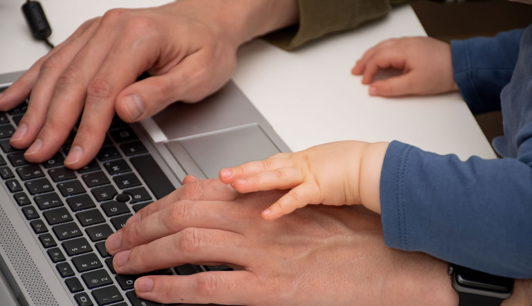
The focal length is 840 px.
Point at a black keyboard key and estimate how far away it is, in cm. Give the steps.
Pixel: (152, 175)
Edge pixels: (136, 156), (167, 194)
Size in pixels = √((167 - 136)² + (194 - 156)²) = 49 px
True size ≈ 3.3 cm
Distance from the camera = focal length × true size / size in pixels = 840 × 3.3 / 49 = 56.6 cm
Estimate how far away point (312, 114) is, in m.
0.633
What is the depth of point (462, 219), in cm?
49.3
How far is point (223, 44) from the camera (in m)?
0.647
